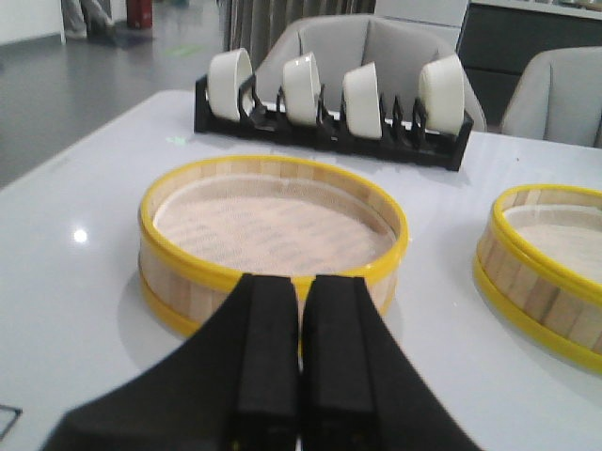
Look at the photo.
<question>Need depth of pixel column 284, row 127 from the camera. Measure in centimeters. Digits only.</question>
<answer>69.1</answer>
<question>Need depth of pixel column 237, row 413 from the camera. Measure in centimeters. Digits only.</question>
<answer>7.0</answer>
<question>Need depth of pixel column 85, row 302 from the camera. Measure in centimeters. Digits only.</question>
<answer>35.0</answer>
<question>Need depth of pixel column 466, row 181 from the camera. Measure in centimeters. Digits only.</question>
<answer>65.1</answer>
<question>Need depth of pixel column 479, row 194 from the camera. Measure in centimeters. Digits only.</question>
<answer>61.7</answer>
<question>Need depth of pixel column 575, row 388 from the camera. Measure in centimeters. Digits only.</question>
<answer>33.2</answer>
